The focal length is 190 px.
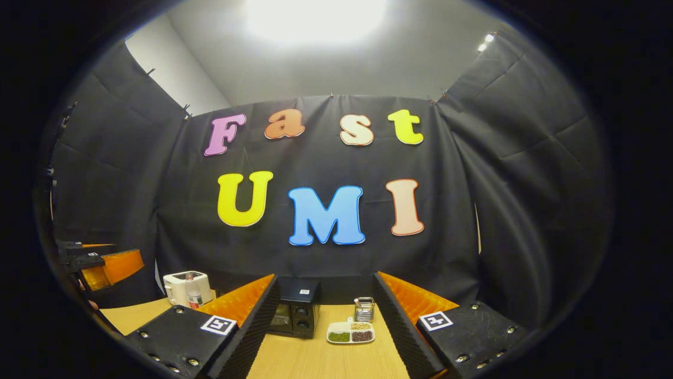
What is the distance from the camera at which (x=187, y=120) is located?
100.8 centimetres

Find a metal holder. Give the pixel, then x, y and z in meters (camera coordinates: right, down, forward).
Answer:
(364, 309), at (0.111, 0.495, 0.553)

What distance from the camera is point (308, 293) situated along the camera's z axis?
496 millimetres

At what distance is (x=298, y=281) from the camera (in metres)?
0.605

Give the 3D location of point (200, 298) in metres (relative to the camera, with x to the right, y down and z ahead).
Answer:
(-0.506, 0.464, 0.452)

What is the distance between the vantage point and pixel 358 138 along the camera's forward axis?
938mm

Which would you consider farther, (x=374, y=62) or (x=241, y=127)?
(x=374, y=62)

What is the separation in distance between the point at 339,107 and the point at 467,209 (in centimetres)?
95.4

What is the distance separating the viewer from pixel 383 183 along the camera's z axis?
0.865 metres

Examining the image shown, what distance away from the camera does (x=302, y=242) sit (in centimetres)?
78.6

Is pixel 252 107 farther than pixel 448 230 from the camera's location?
Yes

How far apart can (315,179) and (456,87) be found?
1.075 meters

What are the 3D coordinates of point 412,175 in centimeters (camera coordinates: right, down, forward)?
(38.2, -8.1, 88.3)

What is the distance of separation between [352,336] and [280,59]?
8.612ft

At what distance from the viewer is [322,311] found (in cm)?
64.3

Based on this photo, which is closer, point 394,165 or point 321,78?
point 394,165

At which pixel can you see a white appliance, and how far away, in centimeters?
(179, 285), 42.2 centimeters

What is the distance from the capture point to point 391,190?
2.810 feet

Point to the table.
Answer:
(321, 370)

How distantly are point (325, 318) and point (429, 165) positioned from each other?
0.945m
